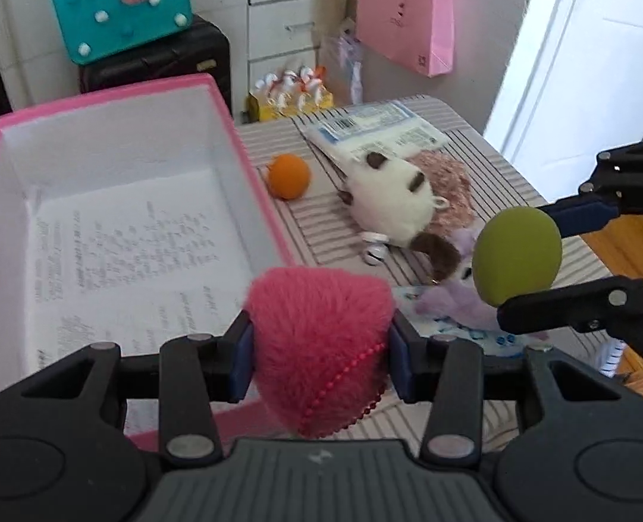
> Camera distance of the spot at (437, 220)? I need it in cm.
About 39.8 cm.
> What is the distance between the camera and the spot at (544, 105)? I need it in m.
It's about 0.972 m away.
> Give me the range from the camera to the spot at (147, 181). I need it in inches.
I'd estimate 16.2 in.
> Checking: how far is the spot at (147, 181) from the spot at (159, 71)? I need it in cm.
roughly 59.5 cm
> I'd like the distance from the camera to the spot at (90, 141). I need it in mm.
It's about 350 mm away.
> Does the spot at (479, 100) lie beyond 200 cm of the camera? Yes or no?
No
